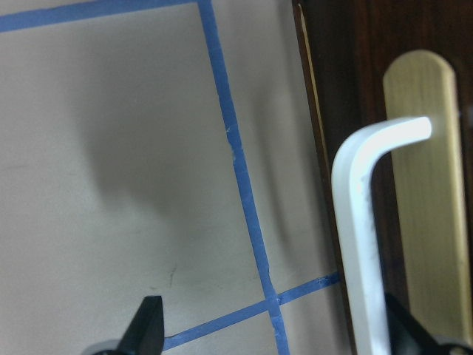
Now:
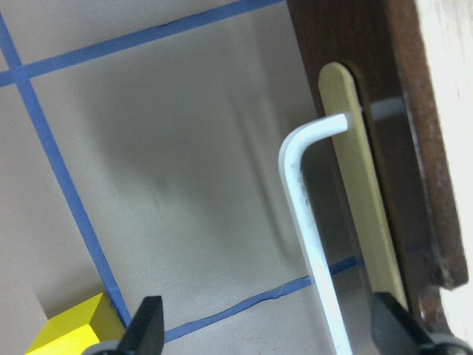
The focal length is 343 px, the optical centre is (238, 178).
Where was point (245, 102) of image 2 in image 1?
[107, 124]
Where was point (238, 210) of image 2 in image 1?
[90, 254]
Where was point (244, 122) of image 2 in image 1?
[105, 148]
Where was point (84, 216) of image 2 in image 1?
out of view
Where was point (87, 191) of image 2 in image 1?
out of view
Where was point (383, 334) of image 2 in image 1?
on the gripper
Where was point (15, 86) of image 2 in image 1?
out of view
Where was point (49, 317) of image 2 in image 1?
out of view
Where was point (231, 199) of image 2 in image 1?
[82, 240]
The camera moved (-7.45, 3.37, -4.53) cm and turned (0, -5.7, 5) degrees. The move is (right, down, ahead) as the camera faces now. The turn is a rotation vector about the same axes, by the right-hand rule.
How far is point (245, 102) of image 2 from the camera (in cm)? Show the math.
In image 1: (107, 124)
Lens distortion: small
Without the rotation = (107, 124) rotated by (0, 5.7, -5) degrees = (141, 136)
Disparity in x = 141 - 245 = -104 px
Pixels from centre = 141 - 238 = -97 px
Depth = (focal length · move right - pixels from centre · move ahead) / disparity = (343 · (-7.45) - (-97) · (-4.53)) / (-104) = (-2555.35 - 439.41) / (-104) = -2994.76 / (-104) = 28.8 cm
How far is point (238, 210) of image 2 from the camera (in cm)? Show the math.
In image 1: (90, 254)
Lens distortion: small
Without the rotation = (90, 254) rotated by (0, 5.7, -5) degrees = (136, 262)
Disparity in x = 136 - 238 = -102 px
Pixels from centre = 136 - 238 = -102 px
Depth = (focal length · move right - pixels from centre · move ahead) / disparity = (343 · (-7.45) - (-102) · (-4.53)) / (-102) = (-2555.35 - 462.06) / (-102) = -3017.41 / (-102) = 29.6 cm
